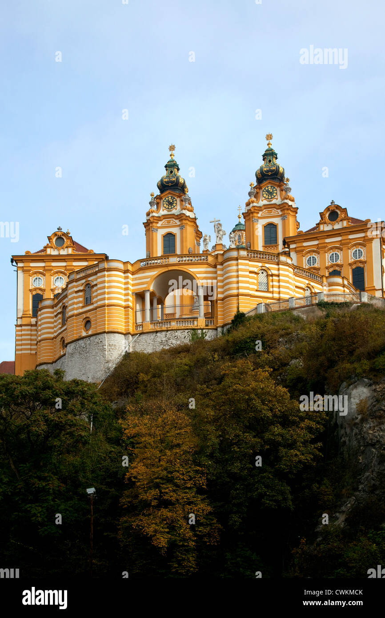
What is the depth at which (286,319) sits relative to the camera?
54281mm

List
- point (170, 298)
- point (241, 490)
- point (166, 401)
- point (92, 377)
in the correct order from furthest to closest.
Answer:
point (170, 298) → point (92, 377) → point (166, 401) → point (241, 490)

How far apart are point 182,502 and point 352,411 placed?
29.4ft

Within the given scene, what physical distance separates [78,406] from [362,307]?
65.3ft

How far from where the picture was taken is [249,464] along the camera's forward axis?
1507 inches

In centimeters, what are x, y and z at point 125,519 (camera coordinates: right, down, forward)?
(-296, 925, 3862)

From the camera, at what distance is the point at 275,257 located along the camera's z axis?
2436 inches

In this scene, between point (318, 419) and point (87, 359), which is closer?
point (318, 419)

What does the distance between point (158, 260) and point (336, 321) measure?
55.1 feet

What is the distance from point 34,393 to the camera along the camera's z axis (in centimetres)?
4166

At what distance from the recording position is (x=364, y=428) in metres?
39.1

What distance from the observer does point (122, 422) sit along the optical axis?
1781 inches

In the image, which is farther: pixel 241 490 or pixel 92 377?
pixel 92 377

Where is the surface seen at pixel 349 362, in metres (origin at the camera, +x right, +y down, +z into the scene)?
(7.69, 2.63, 43.09)

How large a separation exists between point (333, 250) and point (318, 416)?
133ft

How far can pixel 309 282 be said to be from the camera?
64.5 metres

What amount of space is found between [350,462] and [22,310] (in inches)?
1770

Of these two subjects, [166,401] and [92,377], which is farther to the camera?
[92,377]

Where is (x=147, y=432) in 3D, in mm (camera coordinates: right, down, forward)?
(-2077, 5755, 40844)

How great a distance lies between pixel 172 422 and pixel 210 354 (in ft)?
41.2

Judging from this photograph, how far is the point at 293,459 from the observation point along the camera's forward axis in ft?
124

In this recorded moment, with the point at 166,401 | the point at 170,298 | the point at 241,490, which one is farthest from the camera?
the point at 170,298

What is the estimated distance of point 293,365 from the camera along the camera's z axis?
156ft
